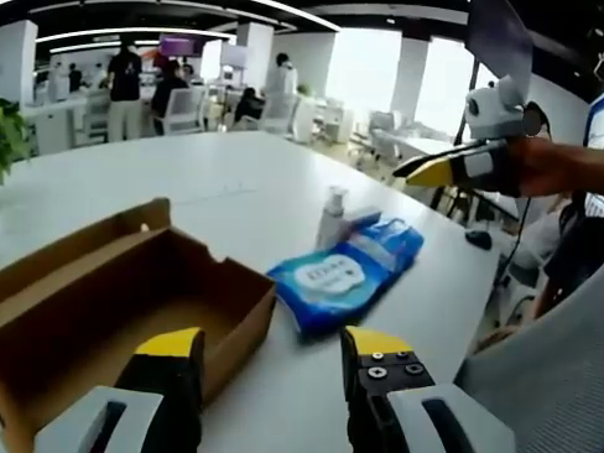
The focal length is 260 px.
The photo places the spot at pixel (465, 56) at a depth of 3377 millimeters.
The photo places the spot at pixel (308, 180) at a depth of 756 millimeters.
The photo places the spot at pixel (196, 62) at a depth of 3664 millimeters.
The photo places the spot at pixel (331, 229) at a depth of 426 millimeters.
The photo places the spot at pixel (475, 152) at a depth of 221 millimeters.
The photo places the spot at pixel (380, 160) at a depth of 3998 millimeters.
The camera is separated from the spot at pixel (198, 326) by 276 millimeters.
